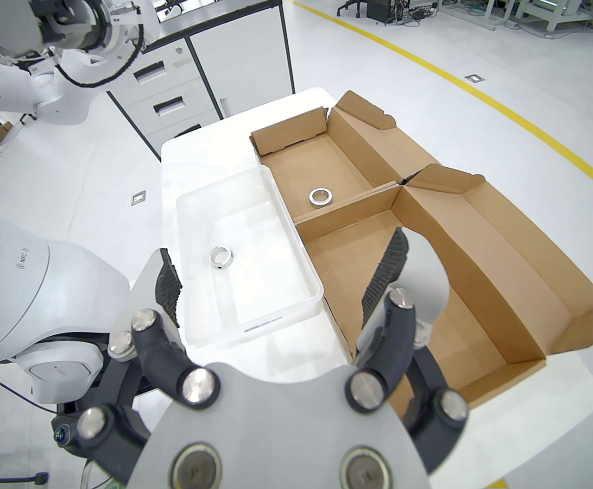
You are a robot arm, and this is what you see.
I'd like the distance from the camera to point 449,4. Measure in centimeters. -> It's roughly 272 cm from the lens.
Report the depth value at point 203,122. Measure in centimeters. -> Approximately 103 cm.
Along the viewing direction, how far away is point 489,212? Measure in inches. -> I'd say 18 in.
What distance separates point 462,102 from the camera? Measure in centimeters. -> The depth is 162 cm.
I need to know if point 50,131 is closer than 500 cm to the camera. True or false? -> True
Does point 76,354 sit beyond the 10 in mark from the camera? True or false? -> True
